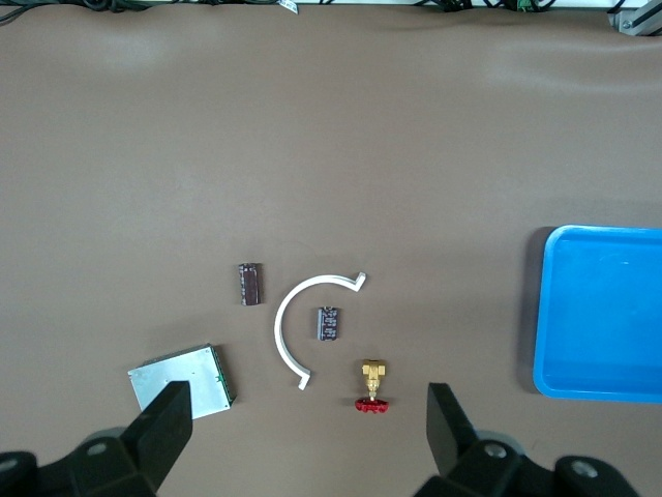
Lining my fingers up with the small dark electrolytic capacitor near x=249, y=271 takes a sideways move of 11.5 cm to the left.
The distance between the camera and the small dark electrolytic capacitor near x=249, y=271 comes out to 59.3 cm.
